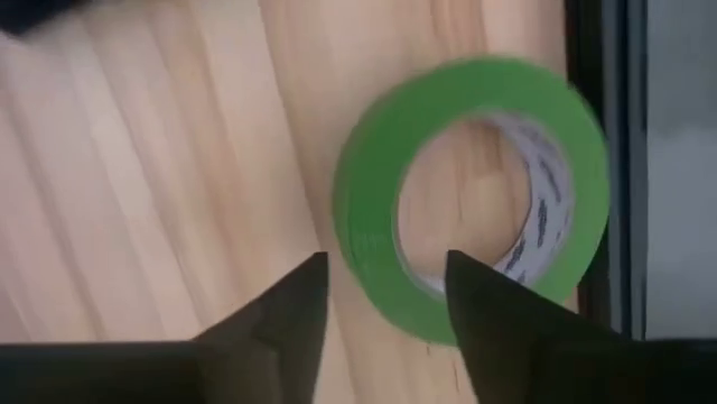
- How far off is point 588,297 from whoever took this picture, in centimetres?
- About 19.7 cm.
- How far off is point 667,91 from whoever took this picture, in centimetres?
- About 17.2 cm.
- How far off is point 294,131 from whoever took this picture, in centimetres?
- About 14.6 cm.
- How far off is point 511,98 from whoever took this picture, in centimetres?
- About 14.0 cm.
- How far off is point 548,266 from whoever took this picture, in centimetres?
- About 16.1 cm.
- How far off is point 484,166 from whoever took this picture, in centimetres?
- About 16.9 cm.
